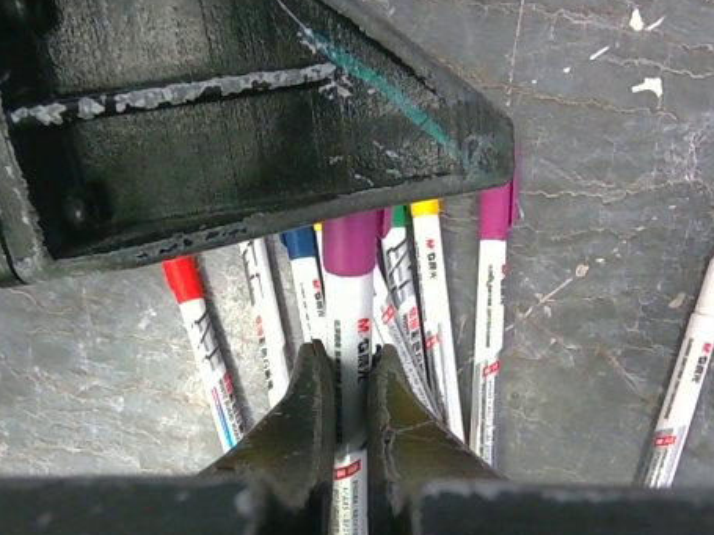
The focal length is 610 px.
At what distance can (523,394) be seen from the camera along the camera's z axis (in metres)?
0.233

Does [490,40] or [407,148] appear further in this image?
[490,40]

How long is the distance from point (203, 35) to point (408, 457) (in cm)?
6.9

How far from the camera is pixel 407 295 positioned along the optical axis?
232 mm

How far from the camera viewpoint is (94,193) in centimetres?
9.6

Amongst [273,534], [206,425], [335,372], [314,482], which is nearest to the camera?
[273,534]

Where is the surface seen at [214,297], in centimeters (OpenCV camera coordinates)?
(-5.9, 1.2, 25.2)

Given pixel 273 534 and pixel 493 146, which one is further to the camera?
pixel 493 146

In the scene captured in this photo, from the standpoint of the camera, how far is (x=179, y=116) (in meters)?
0.096

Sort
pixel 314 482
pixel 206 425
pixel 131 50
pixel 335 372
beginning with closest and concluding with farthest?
pixel 314 482, pixel 131 50, pixel 335 372, pixel 206 425

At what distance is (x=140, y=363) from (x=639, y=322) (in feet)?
0.658

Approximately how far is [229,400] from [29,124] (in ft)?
0.567

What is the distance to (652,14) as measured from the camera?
228 mm

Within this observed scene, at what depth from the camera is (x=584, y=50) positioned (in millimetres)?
232

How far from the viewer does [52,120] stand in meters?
0.088

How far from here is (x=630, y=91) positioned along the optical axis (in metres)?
0.229

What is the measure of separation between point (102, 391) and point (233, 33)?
20.8 centimetres

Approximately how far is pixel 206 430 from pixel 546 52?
202 millimetres

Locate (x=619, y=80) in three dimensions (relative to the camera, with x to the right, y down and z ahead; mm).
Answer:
(98, -70, 230)

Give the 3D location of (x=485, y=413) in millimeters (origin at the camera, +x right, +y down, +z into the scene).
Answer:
(49, 55, 229)

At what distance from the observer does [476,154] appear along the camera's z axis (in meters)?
0.107

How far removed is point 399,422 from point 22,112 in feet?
0.230

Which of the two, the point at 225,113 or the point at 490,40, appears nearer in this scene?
the point at 225,113
